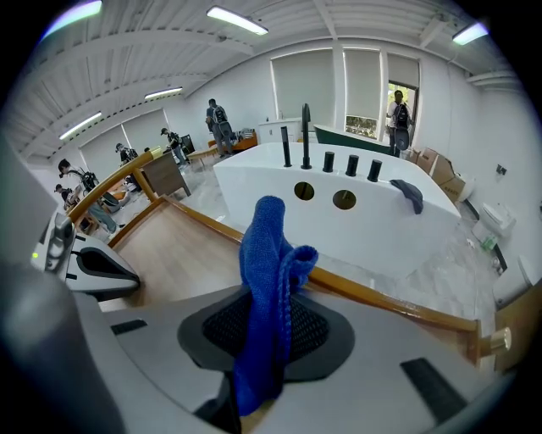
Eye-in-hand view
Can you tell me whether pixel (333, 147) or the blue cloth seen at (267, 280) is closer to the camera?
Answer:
blue cloth seen at (267, 280)
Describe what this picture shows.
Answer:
A gripper holds a blue cloth in front of a white bathtub with black fittings, in a bright white room where several people stand in the background.
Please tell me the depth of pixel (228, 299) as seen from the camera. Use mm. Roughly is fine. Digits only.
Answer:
76
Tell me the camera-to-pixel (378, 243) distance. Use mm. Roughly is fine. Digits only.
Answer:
559
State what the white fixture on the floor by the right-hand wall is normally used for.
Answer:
Use as a toilet
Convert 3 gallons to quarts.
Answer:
3 gallons is 12 quarts.
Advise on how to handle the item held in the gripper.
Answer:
Grip it firmly; it's soft and won't break
